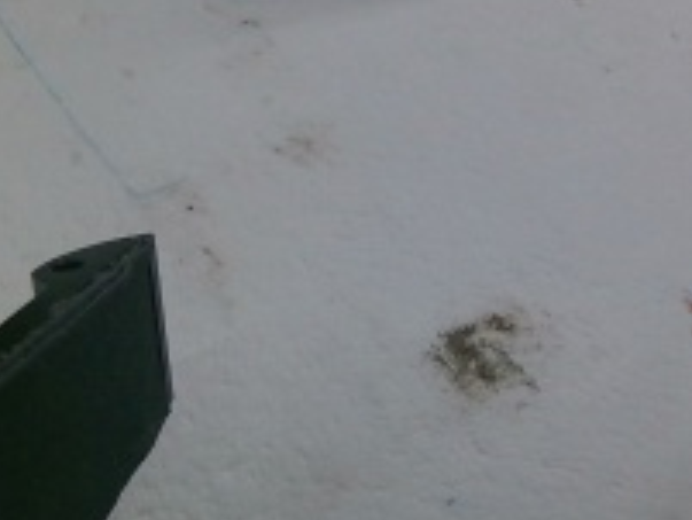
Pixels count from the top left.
Compare the depth of pixel [246, 294] and pixel [94, 397]. Which is farther?

pixel [246, 294]

How distant is pixel [67, 39] from pixel [473, 383]? In mm, please. Digits only.

151

Between pixel [94, 397] and pixel [87, 321], what's the distance? In mm, please. Digits only.

8

